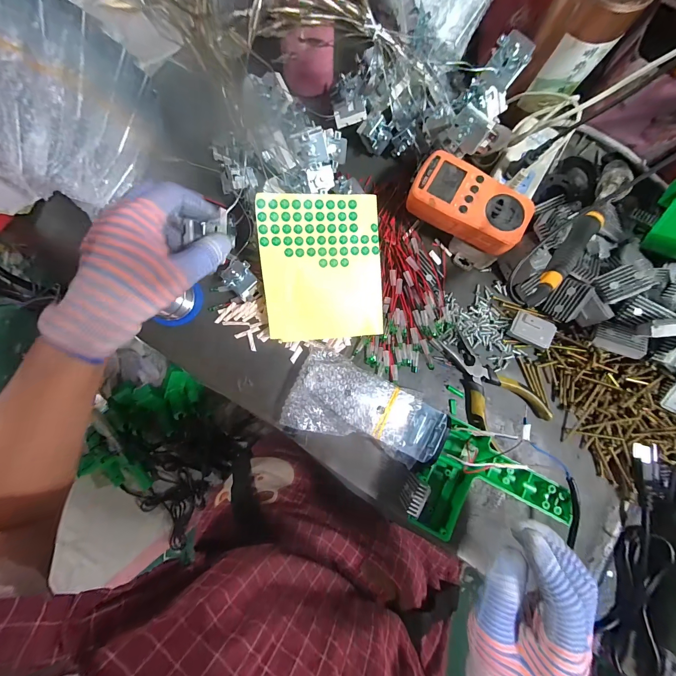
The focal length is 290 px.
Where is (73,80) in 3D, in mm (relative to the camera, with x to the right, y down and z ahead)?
(-243, -237, 269)

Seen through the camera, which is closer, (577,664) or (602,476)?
(577,664)

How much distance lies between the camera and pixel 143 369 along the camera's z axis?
94.9 cm

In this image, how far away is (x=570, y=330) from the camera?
35.9 centimetres

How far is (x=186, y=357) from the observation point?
1.136 feet

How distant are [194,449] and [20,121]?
0.957 meters

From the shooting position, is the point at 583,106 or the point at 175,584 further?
the point at 583,106

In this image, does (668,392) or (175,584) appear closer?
(175,584)

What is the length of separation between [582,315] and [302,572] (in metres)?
0.406

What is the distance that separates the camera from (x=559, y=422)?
1.161 feet

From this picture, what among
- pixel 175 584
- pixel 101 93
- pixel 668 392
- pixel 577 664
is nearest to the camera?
pixel 577 664

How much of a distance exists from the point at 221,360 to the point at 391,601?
0.353 meters

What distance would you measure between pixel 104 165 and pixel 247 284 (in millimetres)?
204

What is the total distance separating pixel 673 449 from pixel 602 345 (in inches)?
5.91

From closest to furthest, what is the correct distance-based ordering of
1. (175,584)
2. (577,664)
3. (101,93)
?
(577,664) → (175,584) → (101,93)

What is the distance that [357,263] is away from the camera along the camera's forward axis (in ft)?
1.075

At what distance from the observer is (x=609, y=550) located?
339 millimetres

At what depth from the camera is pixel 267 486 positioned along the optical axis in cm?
42.7

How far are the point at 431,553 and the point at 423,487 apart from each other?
0.824ft

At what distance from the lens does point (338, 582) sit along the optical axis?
0.292m

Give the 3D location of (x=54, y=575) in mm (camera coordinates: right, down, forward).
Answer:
(-872, 731, 904)

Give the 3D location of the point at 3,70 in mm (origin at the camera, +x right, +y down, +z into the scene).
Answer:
(-264, -211, 231)

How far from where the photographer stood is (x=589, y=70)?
12.90 inches
